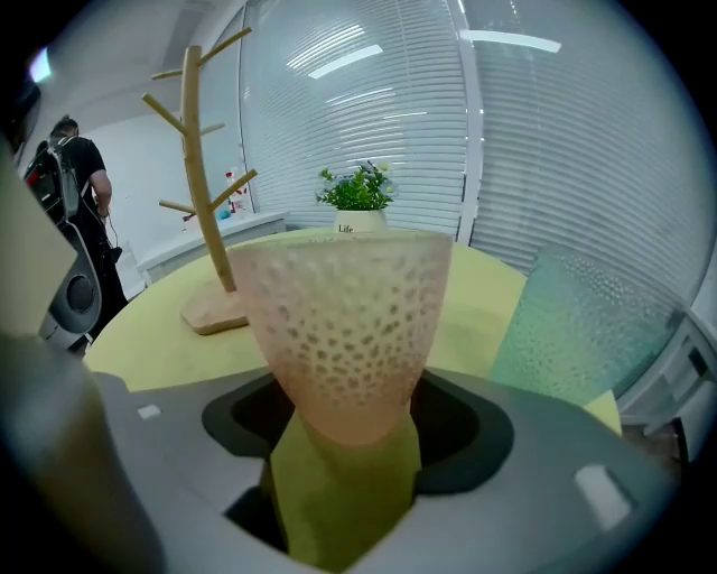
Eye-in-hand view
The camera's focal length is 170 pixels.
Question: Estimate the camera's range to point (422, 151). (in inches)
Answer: Point (422, 151) is at a depth of 15 in.

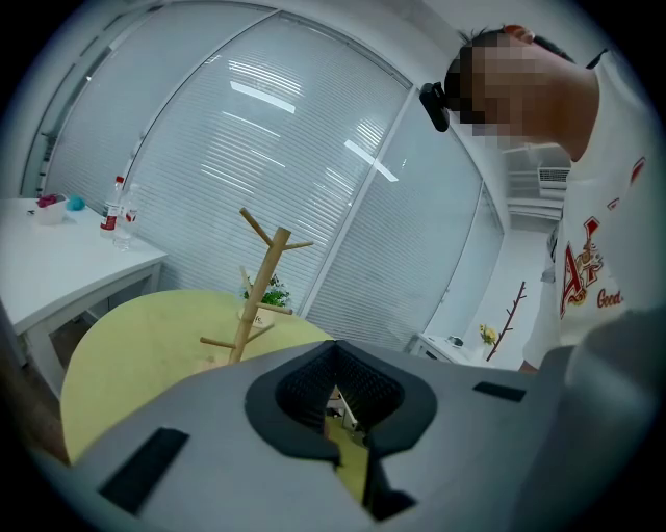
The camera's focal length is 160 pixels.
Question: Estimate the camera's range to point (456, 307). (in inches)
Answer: Point (456, 307) is at a depth of 51 in.

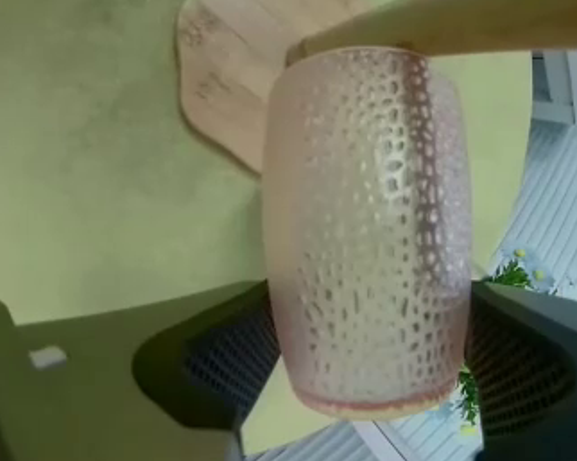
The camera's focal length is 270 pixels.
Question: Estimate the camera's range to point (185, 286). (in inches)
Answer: Point (185, 286) is at a depth of 9 in.

